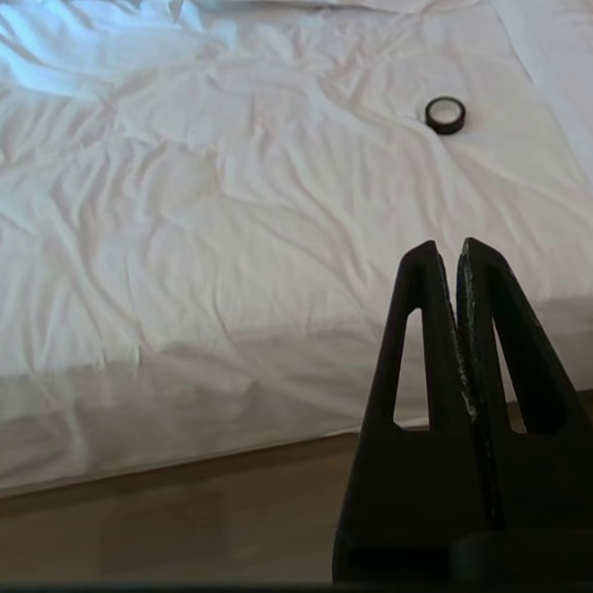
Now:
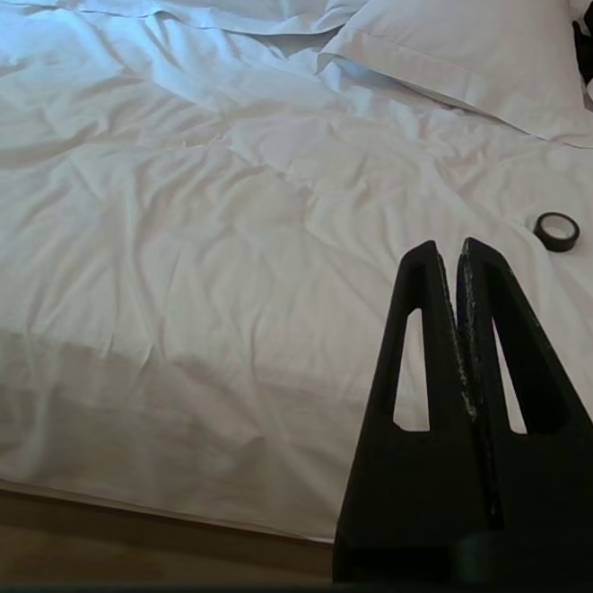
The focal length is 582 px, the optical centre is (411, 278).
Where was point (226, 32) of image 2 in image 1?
[66, 1]
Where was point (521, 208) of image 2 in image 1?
[409, 101]
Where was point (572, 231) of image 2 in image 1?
[459, 111]
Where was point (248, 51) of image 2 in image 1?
[98, 15]
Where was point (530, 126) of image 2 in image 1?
[397, 4]
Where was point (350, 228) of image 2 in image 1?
[262, 179]
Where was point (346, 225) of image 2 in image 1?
[258, 178]
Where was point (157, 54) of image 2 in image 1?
[9, 52]
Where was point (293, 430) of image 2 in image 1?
[278, 367]
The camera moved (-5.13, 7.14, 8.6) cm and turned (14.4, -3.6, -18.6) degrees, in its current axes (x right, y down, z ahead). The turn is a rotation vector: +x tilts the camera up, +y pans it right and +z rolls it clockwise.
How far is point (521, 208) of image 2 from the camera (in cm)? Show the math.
Same point in image 1: (409, 101)
Lens distortion: small
Corrected for the turn = (409, 101) rotated by (-14.4, 3.6, 18.6) degrees = (476, 264)
Shift in y = 264 − 208 = 56 px
Pixels from centre = 264 − 278 = -14 px
Depth = (focal length × move down − pixels from centre × move ahead) ÷ shift = (582 × 7.14 − (-14) × 8.6) ÷ 56 = (4155.48 − (-120.4)) ÷ 56 = 4275.88 ÷ 56 = 76.4 cm
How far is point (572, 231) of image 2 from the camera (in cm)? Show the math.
Same point in image 1: (459, 111)
Lens distortion: small
Corrected for the turn = (459, 111) rotated by (-14.4, 3.6, 18.6) degrees = (520, 287)
Shift in y = 287 − 231 = 56 px
Pixels from centre = 287 − 278 = 9 px
Depth = (focal length × move down − pixels from centre × move ahead) ÷ shift = (582 × 7.14 − 9 × 8.6) ÷ 56 = (4155.48 − 77.4) ÷ 56 = 4078.08 ÷ 56 = 72.8 cm
